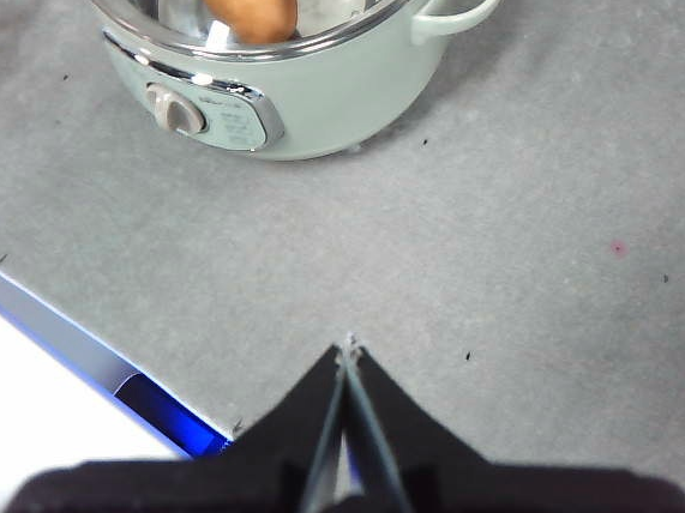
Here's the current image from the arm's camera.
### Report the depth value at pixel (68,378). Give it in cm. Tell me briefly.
Seen from the camera, pixel (68,378) lies at a depth of 38.1 cm.

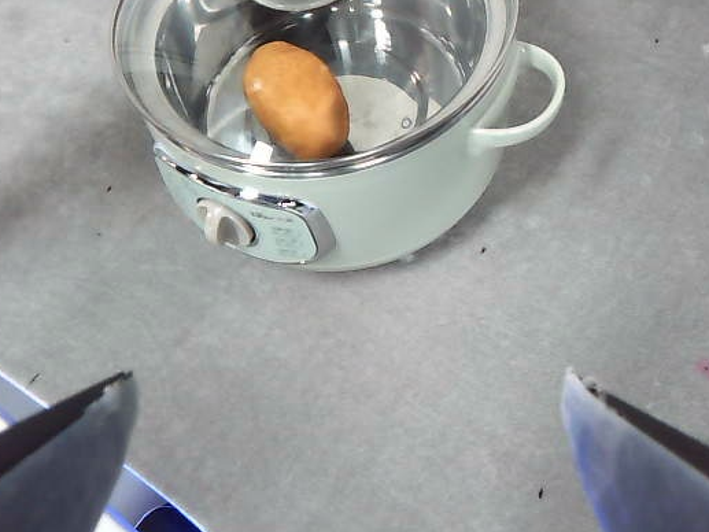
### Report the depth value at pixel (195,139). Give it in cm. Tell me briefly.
Seen from the camera, pixel (195,139) lies at a depth of 35.2 cm.

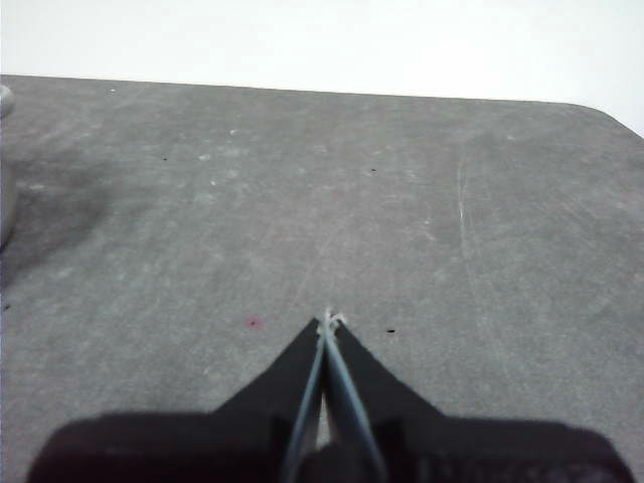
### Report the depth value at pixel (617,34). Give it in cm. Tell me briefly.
Seen from the camera, pixel (617,34) lies at a depth of 66.2 cm.

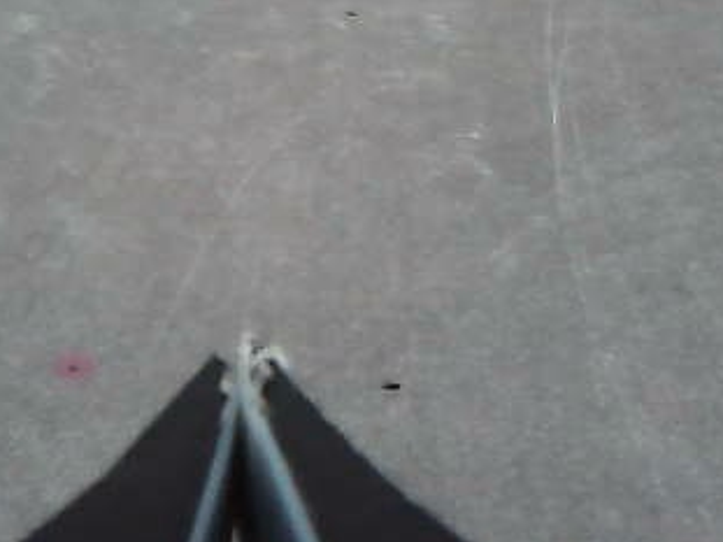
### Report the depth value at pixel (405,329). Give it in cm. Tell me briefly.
Seen from the camera, pixel (405,329) lies at a depth of 31.7 cm.

